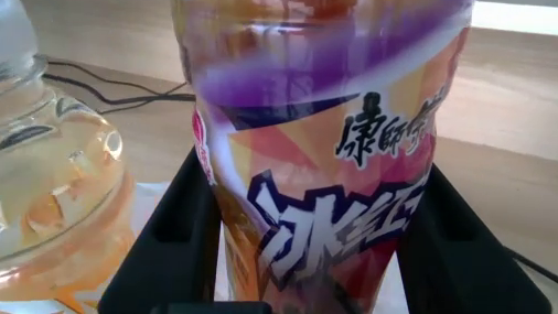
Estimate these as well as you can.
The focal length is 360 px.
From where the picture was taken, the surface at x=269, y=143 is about 7.0 cm away.
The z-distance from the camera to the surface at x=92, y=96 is 47.9 cm.
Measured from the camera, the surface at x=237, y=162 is 7.5 cm away.
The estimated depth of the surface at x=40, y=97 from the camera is 8.7 cm.
